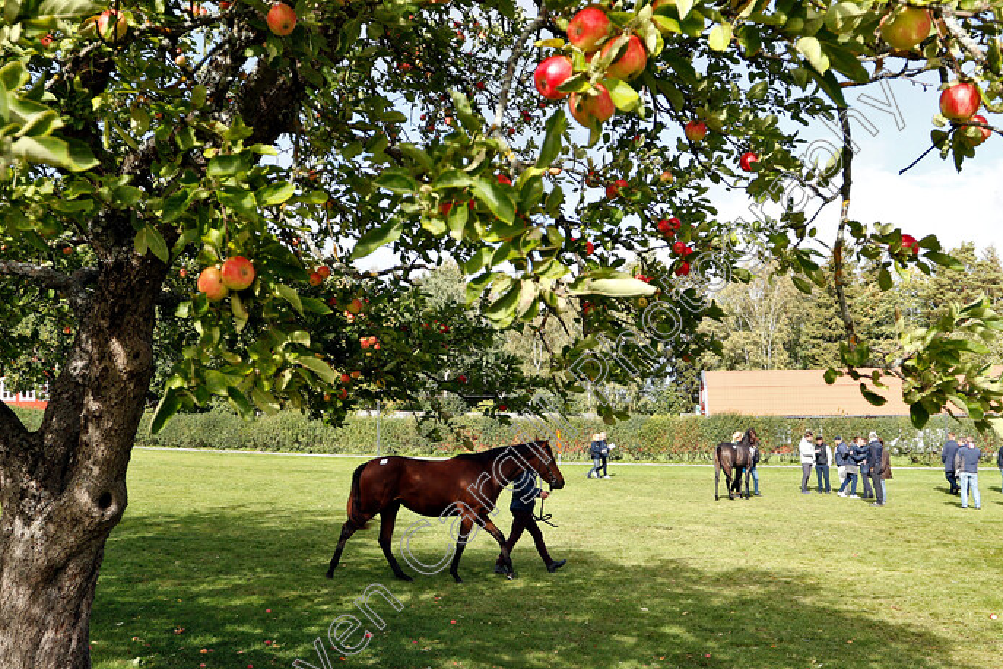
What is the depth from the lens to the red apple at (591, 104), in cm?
184.2
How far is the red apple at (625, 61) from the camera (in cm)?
180.6
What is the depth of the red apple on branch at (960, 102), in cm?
239.3
